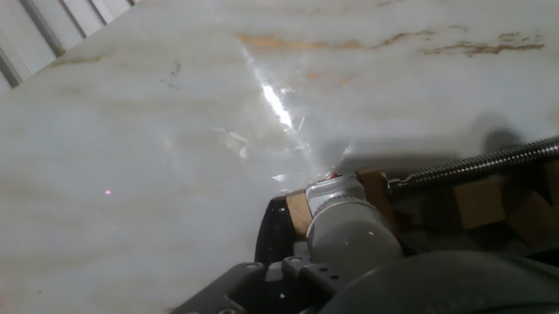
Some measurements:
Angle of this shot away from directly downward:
4 deg
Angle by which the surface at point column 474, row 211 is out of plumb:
88 deg
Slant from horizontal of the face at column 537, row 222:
5 deg
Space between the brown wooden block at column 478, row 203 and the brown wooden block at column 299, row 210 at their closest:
3.8 inches
